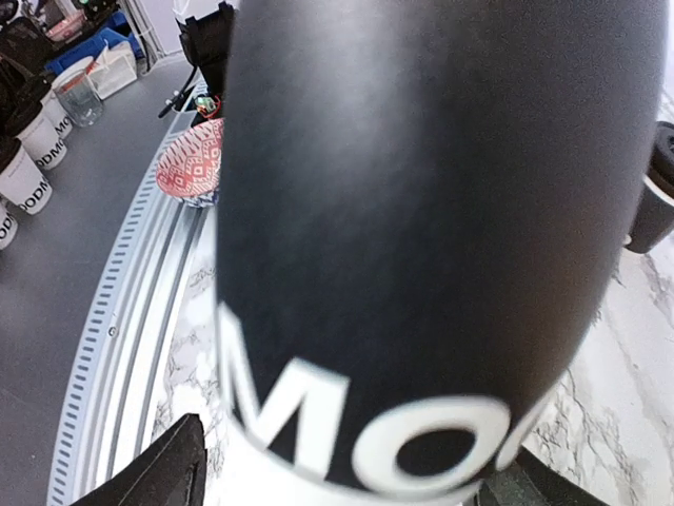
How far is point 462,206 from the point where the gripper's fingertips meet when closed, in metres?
0.08

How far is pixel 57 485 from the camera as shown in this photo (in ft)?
0.79

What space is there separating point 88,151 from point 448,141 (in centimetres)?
67.1

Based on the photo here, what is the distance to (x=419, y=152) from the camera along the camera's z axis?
0.115 feet

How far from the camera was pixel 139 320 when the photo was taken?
1.079 ft

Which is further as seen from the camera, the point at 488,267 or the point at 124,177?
the point at 124,177

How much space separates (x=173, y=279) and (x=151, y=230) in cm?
8.5

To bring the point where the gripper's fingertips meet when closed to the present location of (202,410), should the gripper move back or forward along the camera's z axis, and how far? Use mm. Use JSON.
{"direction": "forward", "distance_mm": 178}

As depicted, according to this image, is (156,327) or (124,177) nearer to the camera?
(156,327)

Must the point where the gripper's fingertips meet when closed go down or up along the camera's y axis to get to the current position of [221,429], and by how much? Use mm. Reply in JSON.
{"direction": "down", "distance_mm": 93}

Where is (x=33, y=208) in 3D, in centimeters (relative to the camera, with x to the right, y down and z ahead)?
(-48.4, -6.9, 45.7)

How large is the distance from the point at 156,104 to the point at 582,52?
2.160 ft

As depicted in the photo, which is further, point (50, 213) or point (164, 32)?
point (164, 32)

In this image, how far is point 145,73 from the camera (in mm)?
647

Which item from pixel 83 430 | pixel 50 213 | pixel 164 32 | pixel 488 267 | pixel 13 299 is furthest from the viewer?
pixel 164 32

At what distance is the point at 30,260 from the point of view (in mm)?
411

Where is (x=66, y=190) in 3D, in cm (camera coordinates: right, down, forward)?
(-42.2, -9.7, 47.7)

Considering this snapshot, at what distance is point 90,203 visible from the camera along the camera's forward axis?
1.457 feet

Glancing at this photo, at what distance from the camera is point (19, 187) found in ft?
1.37

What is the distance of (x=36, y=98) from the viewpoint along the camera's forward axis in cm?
47.7

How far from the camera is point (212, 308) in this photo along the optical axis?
323 mm

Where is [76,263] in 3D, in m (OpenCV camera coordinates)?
(-0.322, 0.016, 0.388)

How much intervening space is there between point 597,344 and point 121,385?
0.43 m

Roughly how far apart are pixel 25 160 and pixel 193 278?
386 mm

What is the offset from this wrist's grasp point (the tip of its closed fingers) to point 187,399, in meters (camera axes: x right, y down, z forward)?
(-0.121, 0.075, 0.185)

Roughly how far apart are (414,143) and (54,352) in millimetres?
453

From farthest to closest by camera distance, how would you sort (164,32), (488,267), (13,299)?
1. (164,32)
2. (13,299)
3. (488,267)
